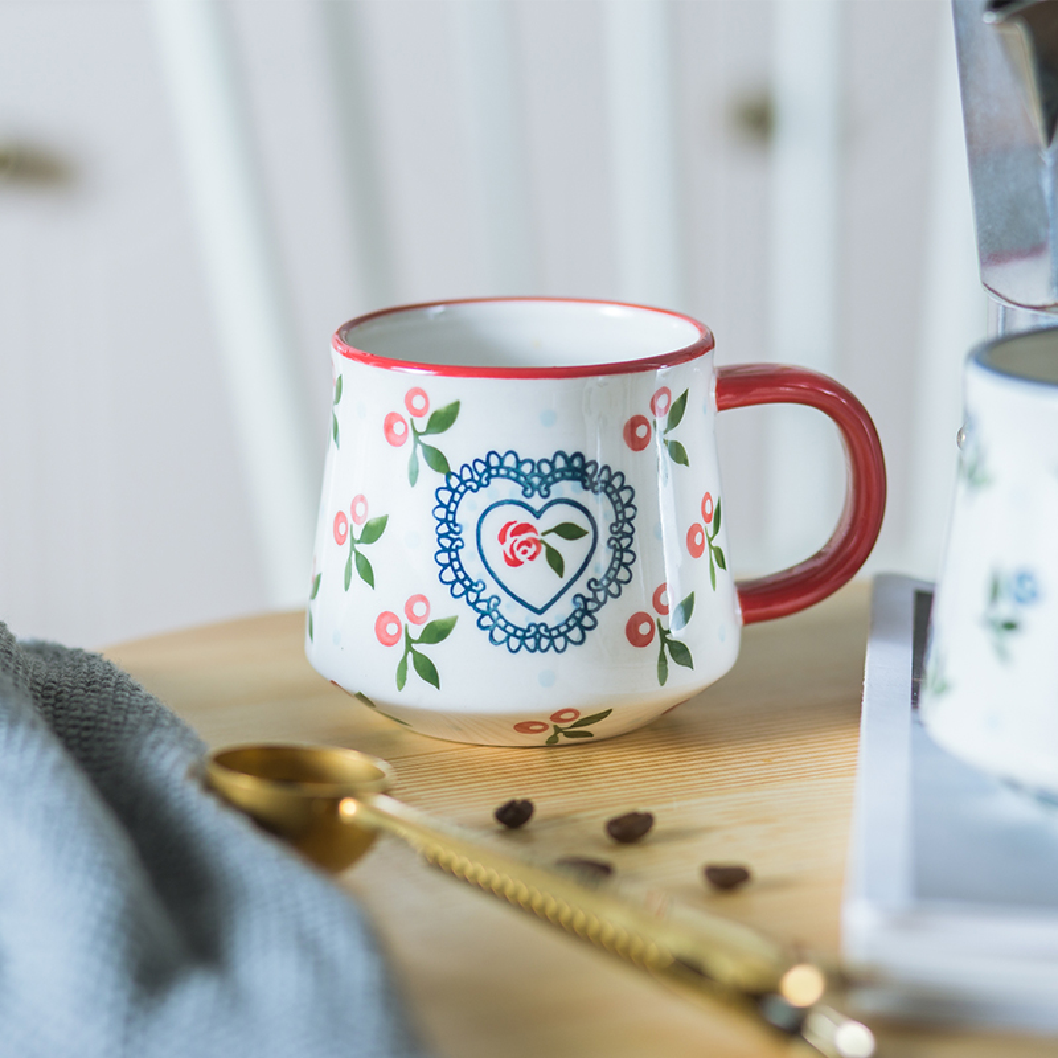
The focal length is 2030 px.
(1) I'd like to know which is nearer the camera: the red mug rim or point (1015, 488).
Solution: Point (1015, 488) is the nearer one.
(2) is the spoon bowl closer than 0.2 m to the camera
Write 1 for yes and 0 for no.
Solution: 0
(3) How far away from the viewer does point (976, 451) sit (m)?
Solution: Estimated at 0.38 m.
